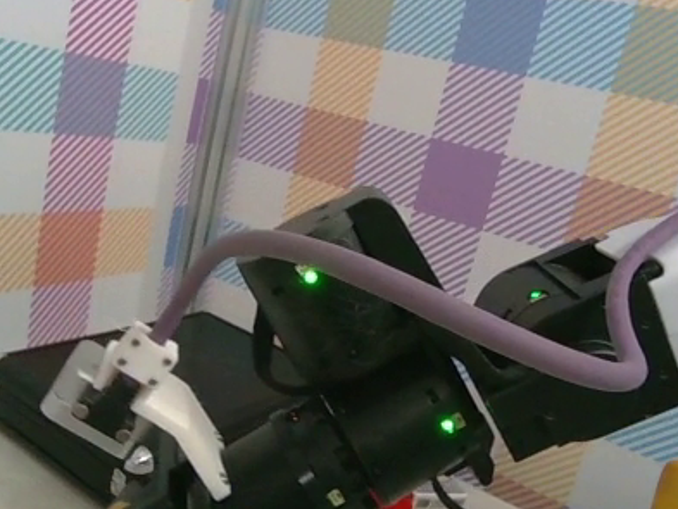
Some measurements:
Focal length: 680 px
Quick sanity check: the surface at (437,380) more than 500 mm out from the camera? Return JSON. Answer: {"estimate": false}
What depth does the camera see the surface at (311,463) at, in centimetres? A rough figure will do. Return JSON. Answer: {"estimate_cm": 27}
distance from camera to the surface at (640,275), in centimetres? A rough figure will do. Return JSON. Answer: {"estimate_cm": 26}
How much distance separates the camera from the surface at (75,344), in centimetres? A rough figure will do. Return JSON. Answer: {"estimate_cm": 66}
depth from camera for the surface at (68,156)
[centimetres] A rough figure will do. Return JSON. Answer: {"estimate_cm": 74}
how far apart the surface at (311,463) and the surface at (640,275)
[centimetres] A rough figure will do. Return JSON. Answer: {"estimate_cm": 15}
